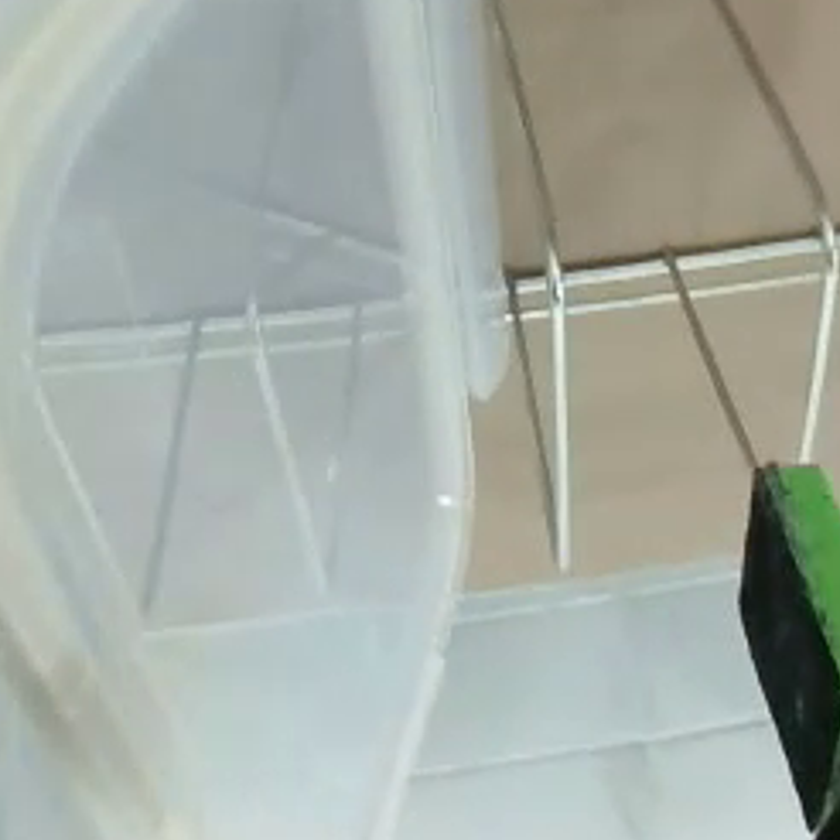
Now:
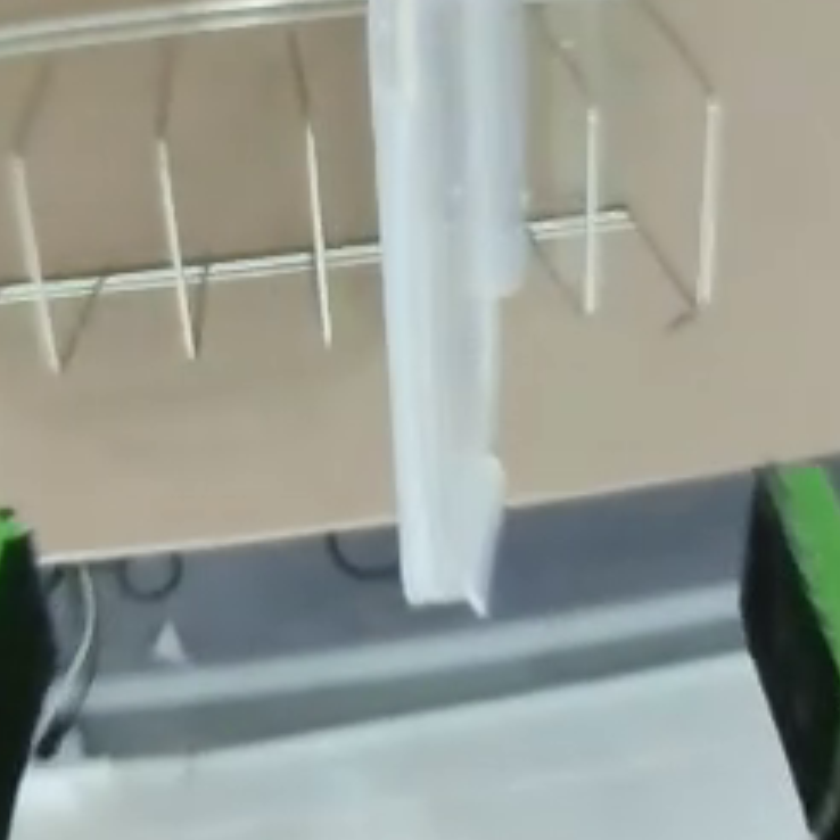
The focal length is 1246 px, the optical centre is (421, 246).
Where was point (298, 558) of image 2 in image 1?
hidden
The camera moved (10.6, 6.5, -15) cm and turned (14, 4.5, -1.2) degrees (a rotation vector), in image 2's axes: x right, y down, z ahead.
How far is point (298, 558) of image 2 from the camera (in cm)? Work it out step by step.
In image 1: hidden, so can't triangulate
Depth by eye ≈ 162.3 cm
